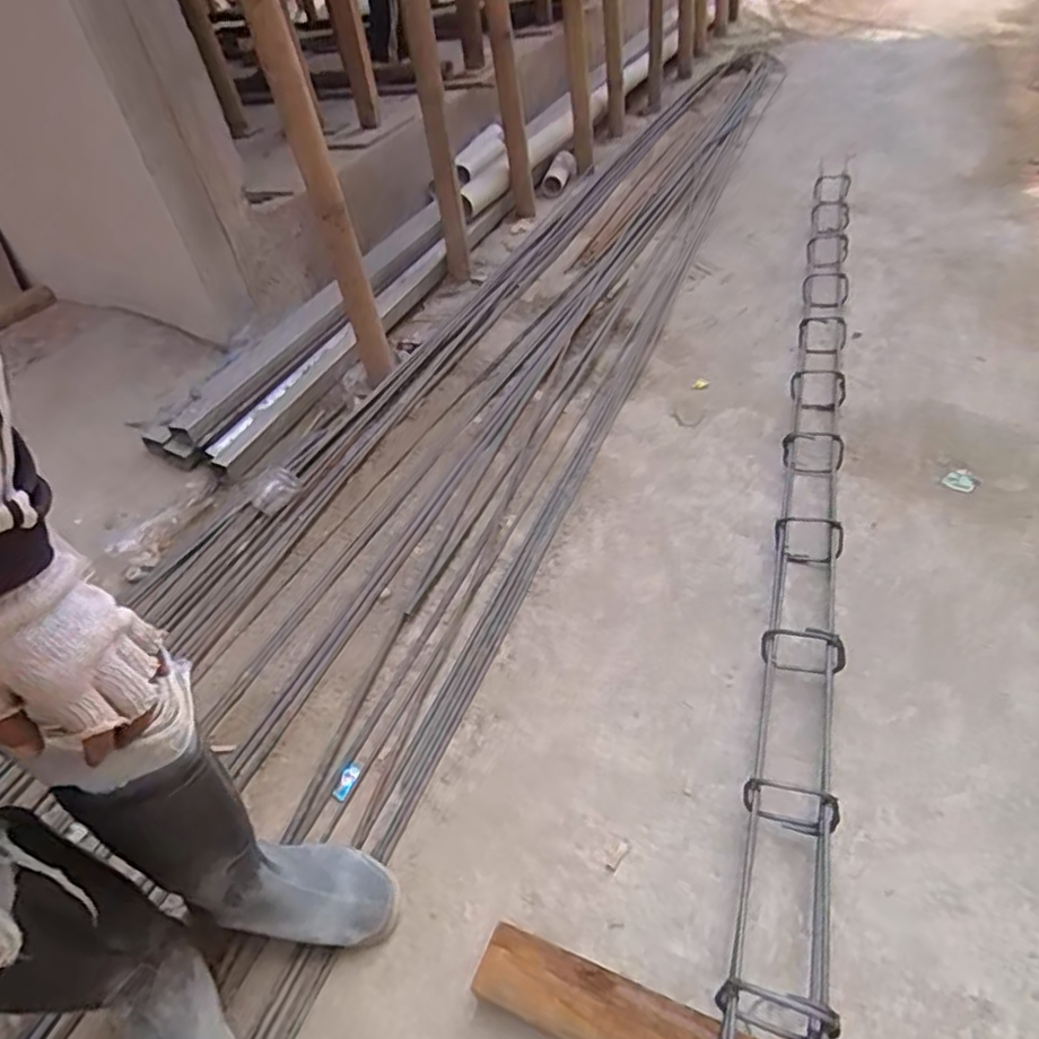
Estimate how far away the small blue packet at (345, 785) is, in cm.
96.4
